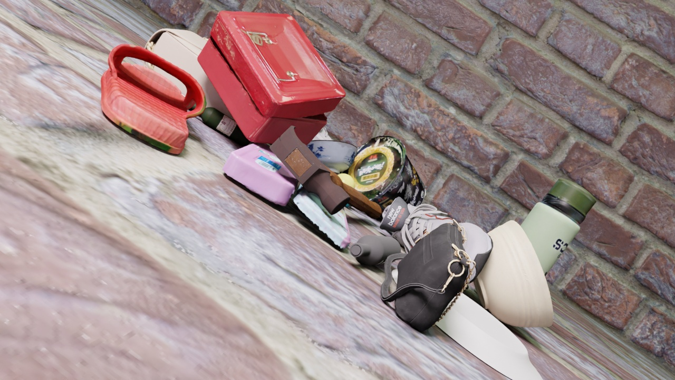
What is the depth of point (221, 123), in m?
0.650
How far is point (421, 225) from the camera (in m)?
0.670
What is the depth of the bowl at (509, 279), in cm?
67.6
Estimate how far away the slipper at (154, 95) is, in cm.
49.6
